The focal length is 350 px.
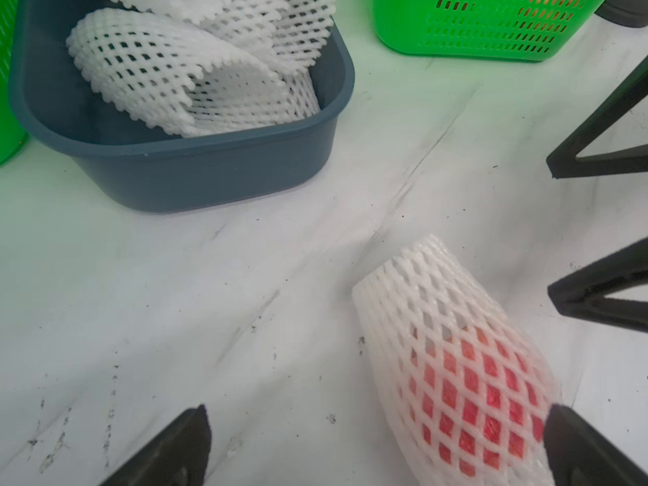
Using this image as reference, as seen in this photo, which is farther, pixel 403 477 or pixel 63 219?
pixel 63 219

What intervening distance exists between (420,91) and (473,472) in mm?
263

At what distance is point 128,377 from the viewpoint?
184mm

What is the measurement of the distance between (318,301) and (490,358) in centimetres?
9.7

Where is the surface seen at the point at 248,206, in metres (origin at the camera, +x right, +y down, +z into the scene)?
(-0.045, -0.022, 0.229)

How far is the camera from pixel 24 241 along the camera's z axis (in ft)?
0.70

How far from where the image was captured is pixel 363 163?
0.25 metres

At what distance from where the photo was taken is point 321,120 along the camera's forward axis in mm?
180

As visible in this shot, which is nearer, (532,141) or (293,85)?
(293,85)

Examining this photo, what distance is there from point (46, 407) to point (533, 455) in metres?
0.20

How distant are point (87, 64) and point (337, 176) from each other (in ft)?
0.48

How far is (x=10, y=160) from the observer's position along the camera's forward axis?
0.772 ft

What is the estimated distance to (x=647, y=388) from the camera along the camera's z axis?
0.18 m

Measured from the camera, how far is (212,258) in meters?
0.21

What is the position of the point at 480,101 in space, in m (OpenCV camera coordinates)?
(0.140, -0.118, 0.290)

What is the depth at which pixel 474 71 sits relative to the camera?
0.31 meters

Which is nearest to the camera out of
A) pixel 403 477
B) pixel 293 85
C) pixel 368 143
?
pixel 403 477

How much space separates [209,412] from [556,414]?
0.15 meters

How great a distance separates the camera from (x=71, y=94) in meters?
0.22

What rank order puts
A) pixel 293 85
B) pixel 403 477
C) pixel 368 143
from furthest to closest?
pixel 368 143 > pixel 293 85 > pixel 403 477

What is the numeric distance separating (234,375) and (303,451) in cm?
4.7

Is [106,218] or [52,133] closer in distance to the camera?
[52,133]

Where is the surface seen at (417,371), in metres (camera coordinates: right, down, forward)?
(0.039, 0.049, 0.141)
